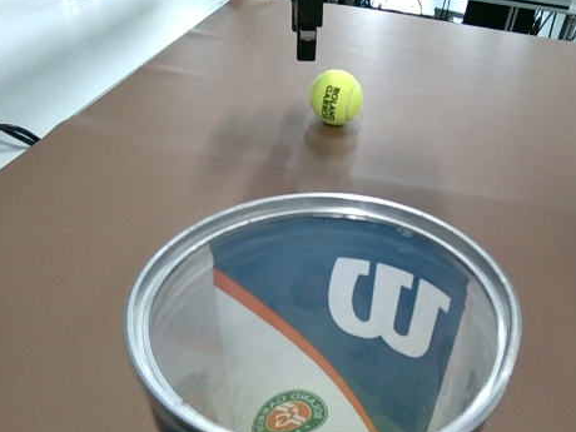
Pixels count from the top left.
Advising a photographer using on-camera flash on two matching objects: which risks being underexposed, the can at pixel (323, 341) or the yellow-green tennis ball at pixel (334, 97)? the yellow-green tennis ball
A scan reads the image's pixels row by row starting from the top. Which does it reach first, the yellow-green tennis ball at pixel (334, 97) or the can at pixel (323, 341)? the yellow-green tennis ball
